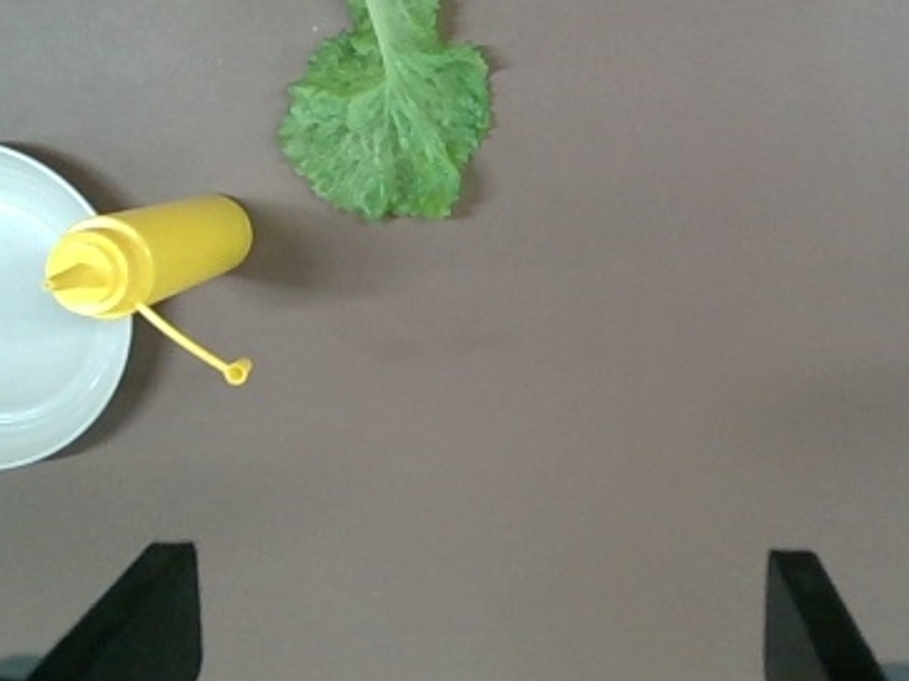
If columns are counted from the image's left edge, is the yellow squeeze bottle near column 116, row 264's column number minus the leaf's negative or positive?
=> Negative.
If a tool sweeps the yellow squeeze bottle near column 116, row 264 leftward in the camera image, does the yellow squeeze bottle near column 116, row 264 get closer to the leaf?
=> No.
If objects in the photo were listed from top to bottom, which of the yellow squeeze bottle near column 116, row 264 or the leaf would come later?
=> The yellow squeeze bottle.
A curtain is raised over the photo from its bottom edge. Which of the yellow squeeze bottle near column 116, row 264 or the leaf gets covered first?
=> The yellow squeeze bottle.
